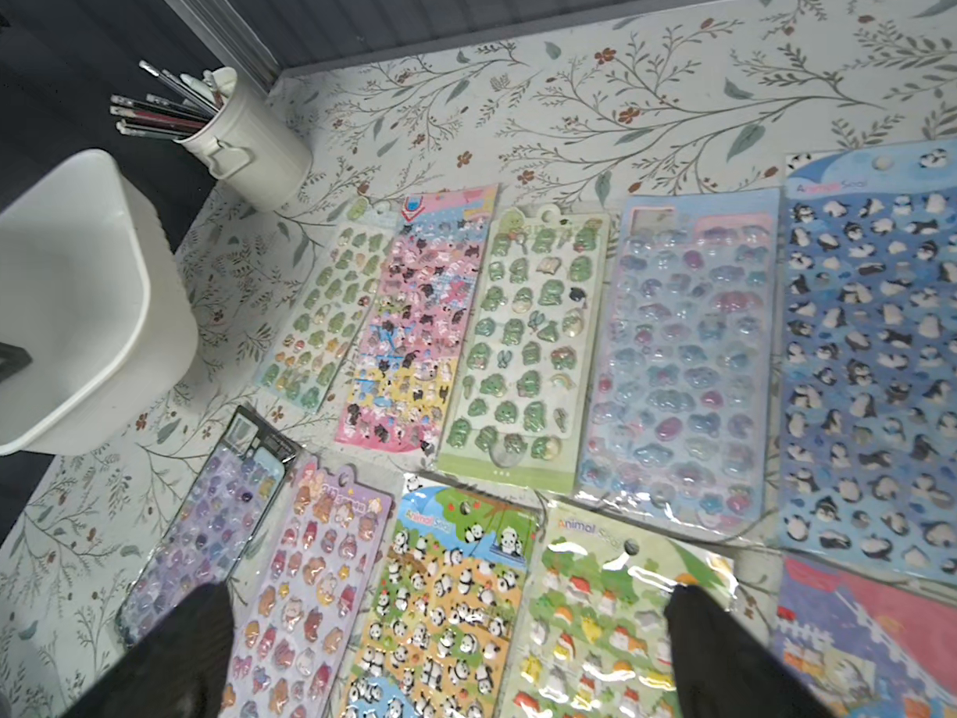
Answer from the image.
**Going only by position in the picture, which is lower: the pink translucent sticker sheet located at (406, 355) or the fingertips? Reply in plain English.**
In the picture, the fingertips appear lower than the pink translucent sticker sheet located at (406, 355).

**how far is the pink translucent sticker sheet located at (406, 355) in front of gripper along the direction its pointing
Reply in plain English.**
294 millimeters.

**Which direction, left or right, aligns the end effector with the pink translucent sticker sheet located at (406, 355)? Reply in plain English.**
Going by the photo, left.

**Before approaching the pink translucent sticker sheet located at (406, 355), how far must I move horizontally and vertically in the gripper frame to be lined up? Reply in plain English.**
It's 40 millimeters left and 122 millimeters down.

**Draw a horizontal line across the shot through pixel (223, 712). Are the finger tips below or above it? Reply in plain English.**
The finger tips appear above pixel (223, 712) in the shot.

